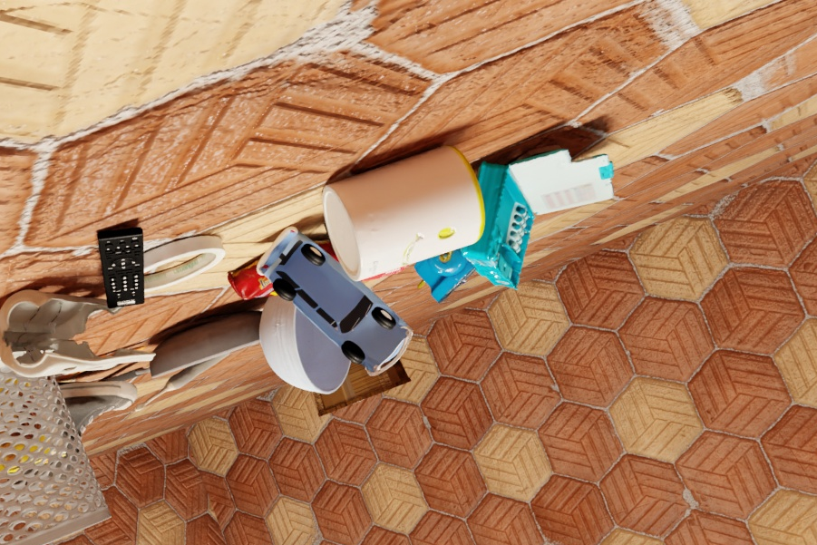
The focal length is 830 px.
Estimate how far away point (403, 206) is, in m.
0.622
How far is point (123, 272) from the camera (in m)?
0.615
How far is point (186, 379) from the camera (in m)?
1.165
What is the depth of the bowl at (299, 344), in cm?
100.1
